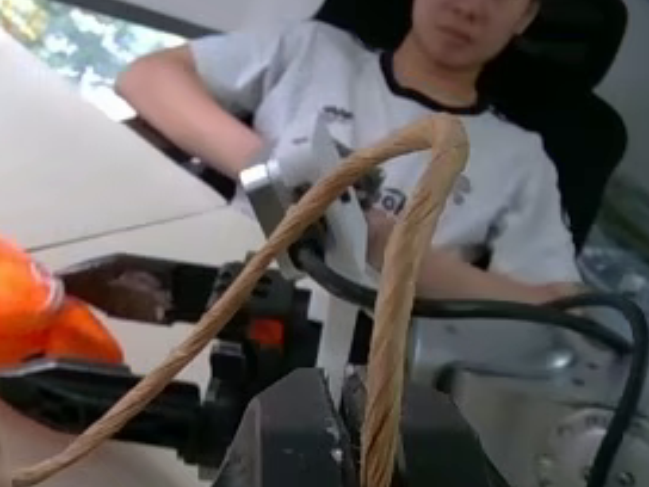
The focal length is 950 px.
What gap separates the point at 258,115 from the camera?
1.184 metres

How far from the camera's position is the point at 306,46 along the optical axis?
1.201 m

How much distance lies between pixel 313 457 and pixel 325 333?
255 millimetres

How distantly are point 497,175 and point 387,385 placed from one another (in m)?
1.119

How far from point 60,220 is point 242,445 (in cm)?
49.6

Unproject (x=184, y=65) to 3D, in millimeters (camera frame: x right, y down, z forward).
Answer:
(-175, -219, 1182)

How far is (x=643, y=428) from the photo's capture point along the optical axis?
0.988 ft

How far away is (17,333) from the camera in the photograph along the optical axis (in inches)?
13.46

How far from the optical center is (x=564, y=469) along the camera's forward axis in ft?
1.028

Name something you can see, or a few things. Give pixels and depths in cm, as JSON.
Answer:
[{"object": "person", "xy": [499, 192], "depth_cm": 116.9}]

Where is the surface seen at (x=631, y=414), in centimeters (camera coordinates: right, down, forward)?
(9.6, 5.4, 30.0)

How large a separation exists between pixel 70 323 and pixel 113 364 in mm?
23

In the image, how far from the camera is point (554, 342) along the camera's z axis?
1.054 feet

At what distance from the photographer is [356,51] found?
1.210 meters

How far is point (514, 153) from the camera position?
1188mm
